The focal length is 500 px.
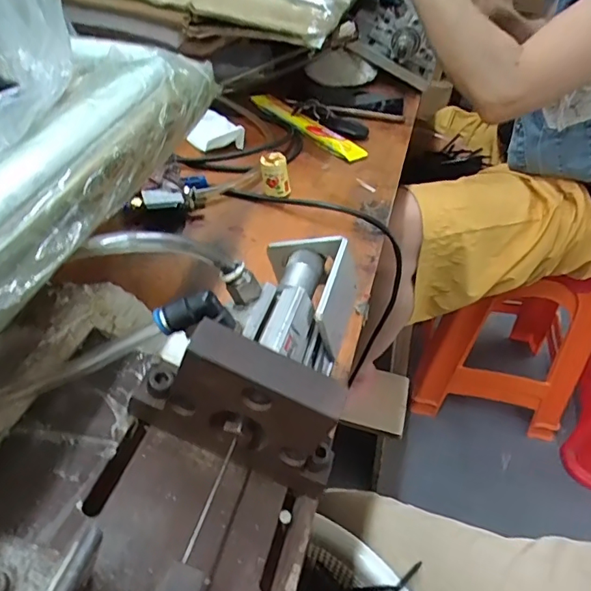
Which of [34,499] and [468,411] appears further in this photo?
[468,411]

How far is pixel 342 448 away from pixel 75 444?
0.846 meters

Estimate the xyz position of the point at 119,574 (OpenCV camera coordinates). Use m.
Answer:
(-0.072, 0.114, 0.204)

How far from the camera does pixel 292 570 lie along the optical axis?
9.02 inches

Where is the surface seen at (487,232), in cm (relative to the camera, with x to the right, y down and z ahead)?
(26.8, -8.8, 69.6)

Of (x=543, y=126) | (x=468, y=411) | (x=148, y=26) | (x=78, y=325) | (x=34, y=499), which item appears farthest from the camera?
(x=468, y=411)

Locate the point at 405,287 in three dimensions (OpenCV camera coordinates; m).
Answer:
(0.163, -0.012, 0.742)

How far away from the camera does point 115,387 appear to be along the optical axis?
0.256 metres

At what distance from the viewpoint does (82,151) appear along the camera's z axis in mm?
234

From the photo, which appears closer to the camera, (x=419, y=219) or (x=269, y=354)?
(x=269, y=354)

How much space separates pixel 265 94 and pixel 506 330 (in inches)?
40.60

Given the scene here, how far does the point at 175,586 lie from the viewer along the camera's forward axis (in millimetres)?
182

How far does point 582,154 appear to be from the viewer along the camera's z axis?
2.356ft

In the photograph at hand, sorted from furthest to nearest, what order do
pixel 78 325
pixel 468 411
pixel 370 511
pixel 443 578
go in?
pixel 468 411, pixel 370 511, pixel 443 578, pixel 78 325

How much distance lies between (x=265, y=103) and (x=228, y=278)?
1.631ft

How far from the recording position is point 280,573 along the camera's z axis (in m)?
0.227

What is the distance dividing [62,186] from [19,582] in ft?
0.516

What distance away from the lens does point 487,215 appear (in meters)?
0.713

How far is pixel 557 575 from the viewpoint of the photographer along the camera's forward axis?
381 millimetres

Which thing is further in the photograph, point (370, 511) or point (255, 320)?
point (370, 511)

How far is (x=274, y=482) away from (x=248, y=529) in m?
0.026

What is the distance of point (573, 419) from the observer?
1.140 metres
